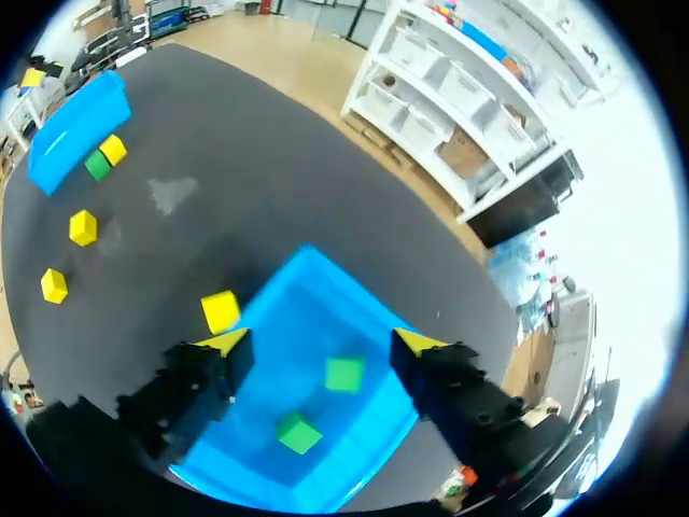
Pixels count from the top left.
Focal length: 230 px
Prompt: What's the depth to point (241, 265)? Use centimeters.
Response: 22 centimetres

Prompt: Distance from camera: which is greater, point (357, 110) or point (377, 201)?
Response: point (357, 110)

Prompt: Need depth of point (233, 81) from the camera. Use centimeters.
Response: 31 centimetres

